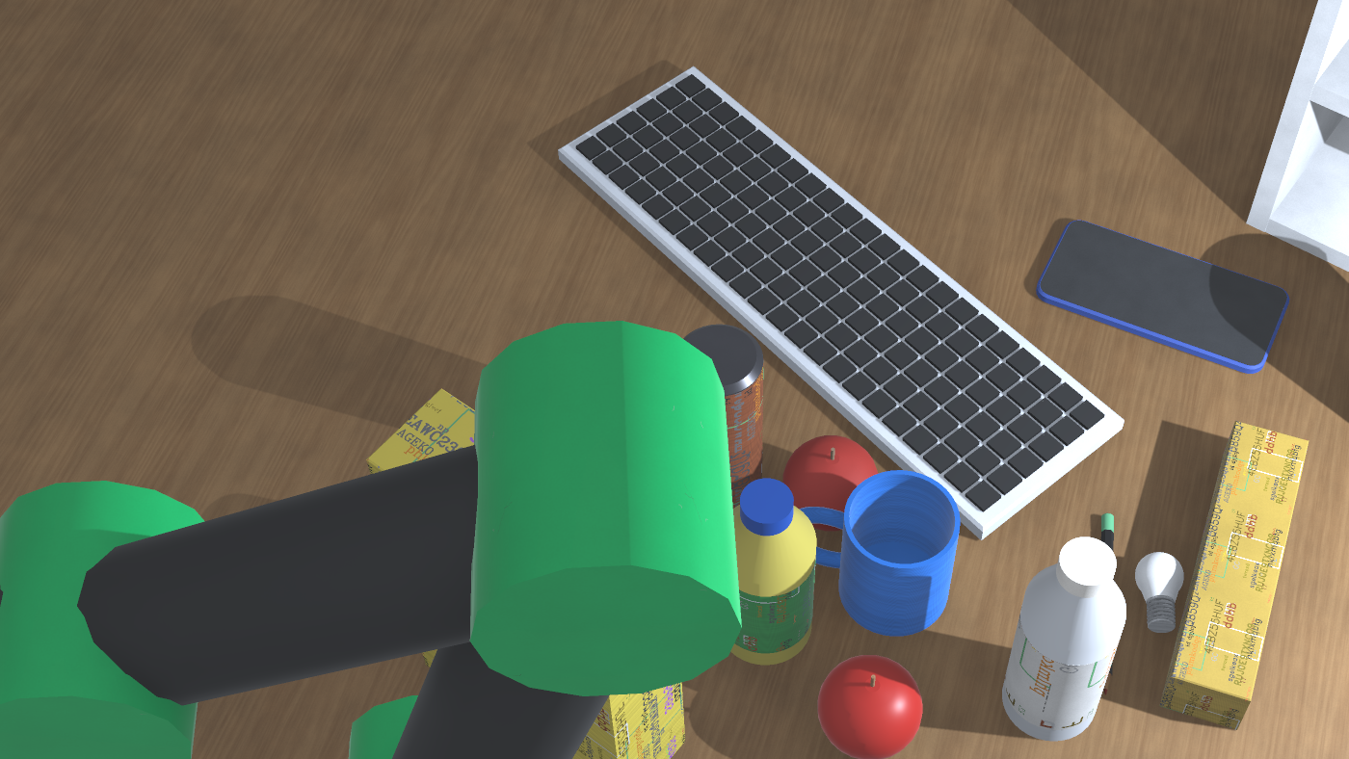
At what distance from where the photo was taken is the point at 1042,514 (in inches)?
47.66

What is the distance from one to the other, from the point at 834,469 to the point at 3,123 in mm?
712

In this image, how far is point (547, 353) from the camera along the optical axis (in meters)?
0.671

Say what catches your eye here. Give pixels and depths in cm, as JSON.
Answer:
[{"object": "bottle", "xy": [1065, 642], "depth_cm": 102.8}, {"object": "mug", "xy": [895, 535], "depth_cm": 119.1}]

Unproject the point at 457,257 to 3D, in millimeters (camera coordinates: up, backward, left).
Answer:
(87, -1352, 154)

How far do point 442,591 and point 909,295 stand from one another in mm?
677

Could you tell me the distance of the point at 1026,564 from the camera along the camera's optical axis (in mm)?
1189

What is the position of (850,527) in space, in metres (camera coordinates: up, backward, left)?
(-0.087, -1.114, -0.103)

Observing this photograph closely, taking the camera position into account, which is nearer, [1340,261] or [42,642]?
[42,642]

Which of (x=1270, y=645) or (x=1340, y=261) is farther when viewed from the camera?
(x=1340, y=261)

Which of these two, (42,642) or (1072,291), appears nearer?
(42,642)

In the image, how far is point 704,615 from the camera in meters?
0.645

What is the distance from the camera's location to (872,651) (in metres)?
1.157

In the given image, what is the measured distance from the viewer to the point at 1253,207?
52.48 inches

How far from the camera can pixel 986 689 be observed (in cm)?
114.0

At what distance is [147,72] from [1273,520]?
0.893m

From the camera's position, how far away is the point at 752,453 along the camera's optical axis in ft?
3.862

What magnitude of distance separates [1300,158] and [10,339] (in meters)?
0.903
